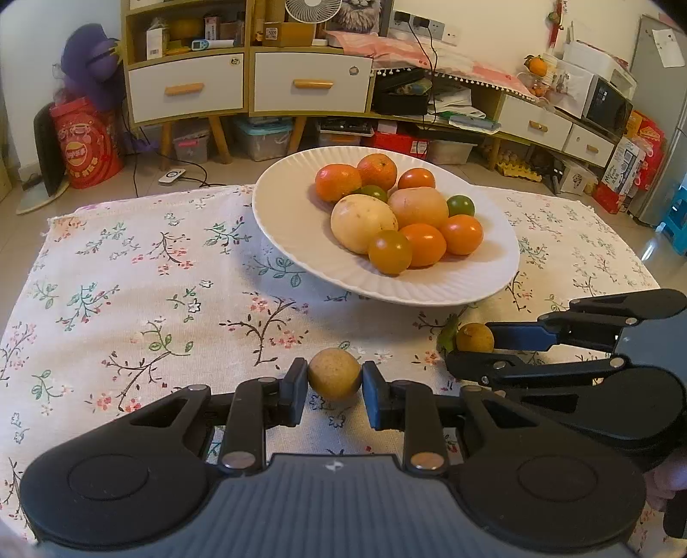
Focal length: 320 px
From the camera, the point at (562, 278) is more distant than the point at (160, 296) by 7.1 cm.
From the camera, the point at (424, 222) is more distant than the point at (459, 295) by 5.3 cm.
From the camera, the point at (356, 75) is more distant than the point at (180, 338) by 65.4 cm.
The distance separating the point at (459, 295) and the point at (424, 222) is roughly 7.6 cm.
